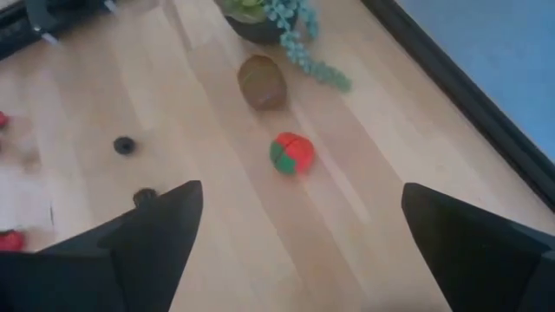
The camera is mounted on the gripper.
Query: Gripper pointing at the strawberry @ column 291, row 153 with under 0.03 m of offset from its axis?
Result: No
